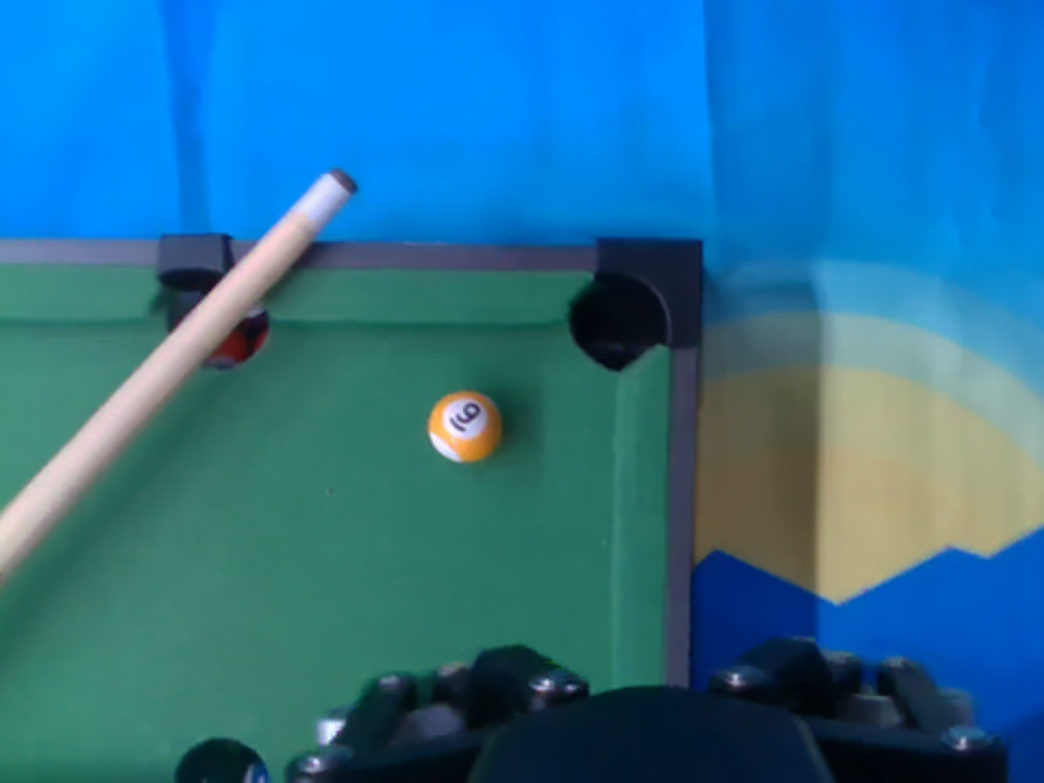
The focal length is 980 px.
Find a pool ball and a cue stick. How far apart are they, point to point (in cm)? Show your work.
Pool ball: at (464, 425), depth ≈ 34.0 cm
Cue stick: at (109, 431), depth ≈ 33.0 cm
Offset in the image plane ≈ 11.6 cm
Depth offset = 34.0 - 33.0 = 1.0 cm
Total distance = √(offset in the image plane² + depth offset²) = √(11.6² + 1.0²) = 11.6 cm
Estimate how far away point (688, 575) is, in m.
0.358
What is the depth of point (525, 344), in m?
0.364
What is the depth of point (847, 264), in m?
0.424
